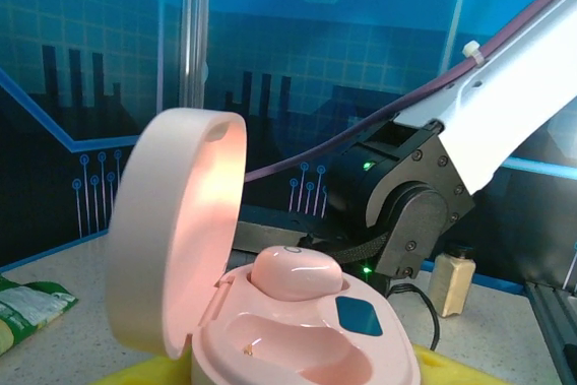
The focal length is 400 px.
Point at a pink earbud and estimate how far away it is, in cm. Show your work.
Position in the image: (291, 273)
Edges: (251, 271), (342, 278)
Span in pixels = √((342 − 251)² + (278 − 271)²) = 91 px
Actual span ≈ 1.9 cm
Distance = focal length × actual span ÷ span in pixels = 400 × 1.9 ÷ 91 = 8.4 cm
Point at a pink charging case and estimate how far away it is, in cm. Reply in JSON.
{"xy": [302, 382], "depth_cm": 5.5}
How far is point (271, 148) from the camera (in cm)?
83.6
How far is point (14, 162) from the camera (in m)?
0.552
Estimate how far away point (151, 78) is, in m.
0.762
